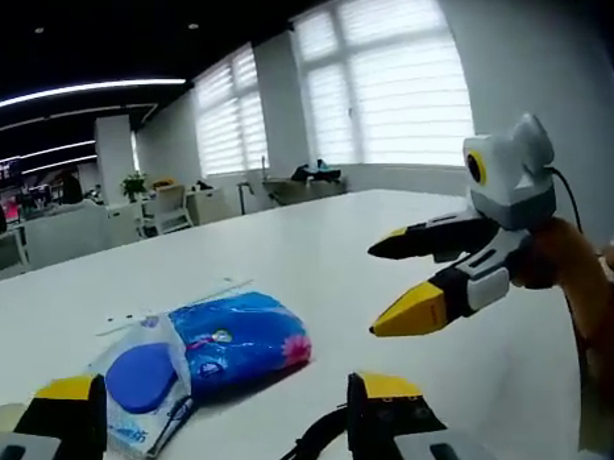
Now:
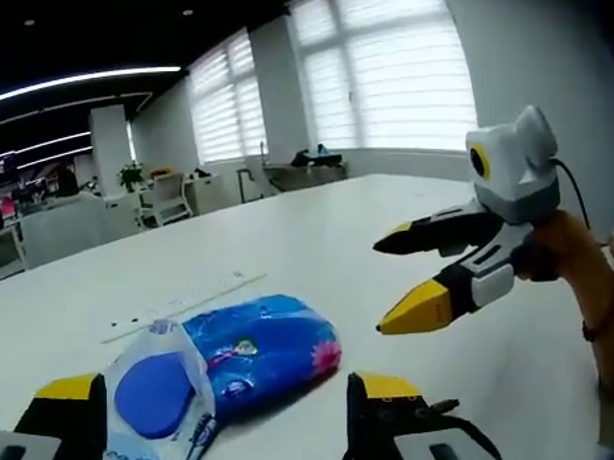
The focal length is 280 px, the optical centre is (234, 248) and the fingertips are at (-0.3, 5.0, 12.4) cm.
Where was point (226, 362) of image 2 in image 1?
[203, 348]
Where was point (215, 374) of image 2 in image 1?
[192, 357]
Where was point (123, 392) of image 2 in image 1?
[112, 375]
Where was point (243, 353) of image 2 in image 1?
[218, 341]
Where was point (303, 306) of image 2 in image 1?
[277, 303]
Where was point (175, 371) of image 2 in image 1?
[161, 358]
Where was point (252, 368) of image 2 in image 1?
[225, 353]
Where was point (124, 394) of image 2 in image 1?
[113, 377]
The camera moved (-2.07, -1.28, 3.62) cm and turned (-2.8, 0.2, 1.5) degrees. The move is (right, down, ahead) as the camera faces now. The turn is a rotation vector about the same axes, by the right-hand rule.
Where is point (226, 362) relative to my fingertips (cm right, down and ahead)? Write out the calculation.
Match in image 1: (203, 348)
Lens distortion: too large to triangulate
Estimated depth ~ 21.2 cm
Right of the camera ~ -0.7 cm
Down from the camera ~ 9.2 cm
From the fingertips = (right, down, depth) - fingertips = (-0.7, 9.2, 21.2) - (-0.3, 5.0, 12.4) = (-0.4, 4.2, 8.8) cm
Is that point where the fingertips would close? no
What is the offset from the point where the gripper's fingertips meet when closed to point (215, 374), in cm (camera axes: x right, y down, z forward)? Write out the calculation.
Match in image 1: (192, 357)
Lens distortion: too large to triangulate
Estimated depth ~ 20.3 cm
Right of the camera ~ -1.5 cm
Down from the camera ~ 9.8 cm
From the fingertips = (right, down, depth) - fingertips = (-1.5, 9.8, 20.3) - (-0.3, 5.0, 12.4) = (-1.2, 4.8, 7.9) cm
Is that point where the fingertips would close? no
